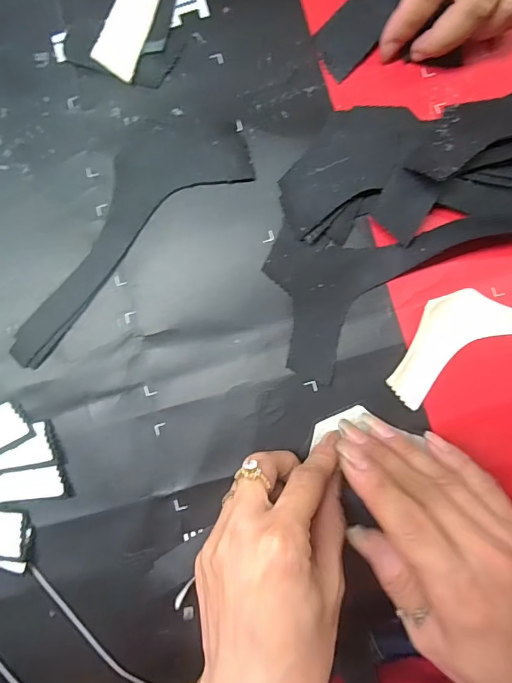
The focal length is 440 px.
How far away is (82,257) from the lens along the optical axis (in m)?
0.272

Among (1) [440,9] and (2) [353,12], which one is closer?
(1) [440,9]

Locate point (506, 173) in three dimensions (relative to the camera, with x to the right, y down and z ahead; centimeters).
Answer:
(14.8, -10.0, 26.0)

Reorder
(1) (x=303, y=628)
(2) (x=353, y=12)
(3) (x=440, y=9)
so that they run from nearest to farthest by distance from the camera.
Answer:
1. (1) (x=303, y=628)
2. (3) (x=440, y=9)
3. (2) (x=353, y=12)

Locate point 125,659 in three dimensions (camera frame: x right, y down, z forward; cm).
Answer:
(-7.8, 18.9, 27.3)

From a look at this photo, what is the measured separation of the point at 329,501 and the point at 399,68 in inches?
10.31

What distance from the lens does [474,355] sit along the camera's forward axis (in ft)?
0.870

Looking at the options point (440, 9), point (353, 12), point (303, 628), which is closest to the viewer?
point (303, 628)

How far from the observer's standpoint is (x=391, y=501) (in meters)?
0.203

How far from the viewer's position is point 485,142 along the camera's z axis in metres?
0.244

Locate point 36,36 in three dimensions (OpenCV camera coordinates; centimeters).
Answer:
(-14.0, -19.5, 27.4)

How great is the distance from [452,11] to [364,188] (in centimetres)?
10.1

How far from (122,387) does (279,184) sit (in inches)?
6.19

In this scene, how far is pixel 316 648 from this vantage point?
20.3cm

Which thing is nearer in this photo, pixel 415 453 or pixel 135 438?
pixel 415 453

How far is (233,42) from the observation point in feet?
0.897

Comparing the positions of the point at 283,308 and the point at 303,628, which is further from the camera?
the point at 283,308

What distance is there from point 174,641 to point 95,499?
96 millimetres

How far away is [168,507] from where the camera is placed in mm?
273

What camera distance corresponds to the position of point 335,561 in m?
0.230

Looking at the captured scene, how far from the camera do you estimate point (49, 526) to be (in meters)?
0.275

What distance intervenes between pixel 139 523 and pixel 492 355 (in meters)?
0.234

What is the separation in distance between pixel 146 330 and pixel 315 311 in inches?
4.12
